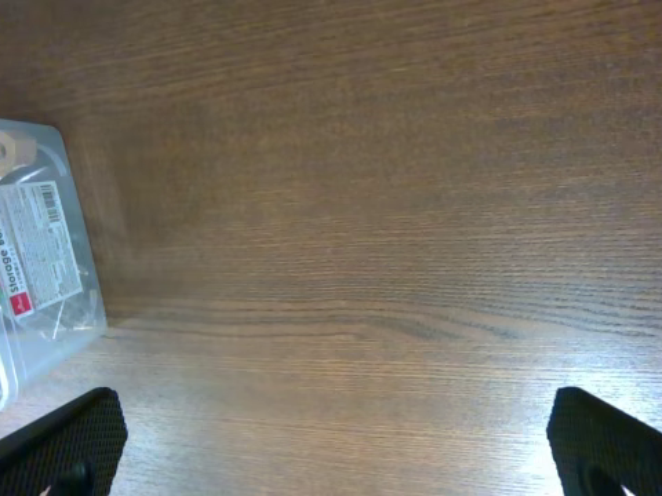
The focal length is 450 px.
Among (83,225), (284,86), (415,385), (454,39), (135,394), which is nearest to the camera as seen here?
(454,39)

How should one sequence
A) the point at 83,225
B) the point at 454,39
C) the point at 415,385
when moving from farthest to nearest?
the point at 83,225 > the point at 415,385 > the point at 454,39

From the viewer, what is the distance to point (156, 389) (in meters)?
0.36

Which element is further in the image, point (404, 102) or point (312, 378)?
point (312, 378)

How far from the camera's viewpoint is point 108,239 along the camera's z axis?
34.0 cm

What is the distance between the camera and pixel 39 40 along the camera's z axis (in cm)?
31.7

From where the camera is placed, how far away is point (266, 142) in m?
0.29

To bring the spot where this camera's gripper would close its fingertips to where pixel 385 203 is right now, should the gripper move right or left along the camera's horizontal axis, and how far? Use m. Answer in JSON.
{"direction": "right", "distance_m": 0.035}

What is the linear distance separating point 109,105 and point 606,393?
38.2 cm

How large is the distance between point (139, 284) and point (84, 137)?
116mm

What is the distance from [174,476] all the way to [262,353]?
0.492 ft

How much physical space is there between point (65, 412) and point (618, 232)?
0.28 m

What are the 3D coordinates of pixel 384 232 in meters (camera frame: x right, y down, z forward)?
(0.034, -0.010, 0.288)

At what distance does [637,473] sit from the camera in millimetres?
68

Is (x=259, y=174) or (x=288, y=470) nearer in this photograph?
(x=259, y=174)

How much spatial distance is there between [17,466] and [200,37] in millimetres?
283

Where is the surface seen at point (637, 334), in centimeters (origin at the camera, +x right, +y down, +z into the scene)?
(18.3, 5.1, 26.5)

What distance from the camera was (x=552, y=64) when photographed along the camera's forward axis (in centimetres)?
24.5

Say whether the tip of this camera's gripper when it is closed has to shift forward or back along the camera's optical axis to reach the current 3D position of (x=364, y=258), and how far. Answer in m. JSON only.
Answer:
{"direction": "forward", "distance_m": 0.200}

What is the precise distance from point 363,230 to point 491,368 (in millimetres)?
123

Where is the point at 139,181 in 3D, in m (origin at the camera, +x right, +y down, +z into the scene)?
(-0.138, -0.048, 0.322)

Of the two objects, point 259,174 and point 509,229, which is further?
point 259,174

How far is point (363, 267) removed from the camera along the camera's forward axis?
0.30 metres

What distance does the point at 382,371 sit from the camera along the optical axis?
310 millimetres

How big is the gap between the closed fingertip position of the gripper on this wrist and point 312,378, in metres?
0.24

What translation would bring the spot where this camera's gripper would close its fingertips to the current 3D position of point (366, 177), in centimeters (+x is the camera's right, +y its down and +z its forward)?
(2.2, -7.9, 18.8)

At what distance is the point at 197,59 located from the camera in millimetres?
292
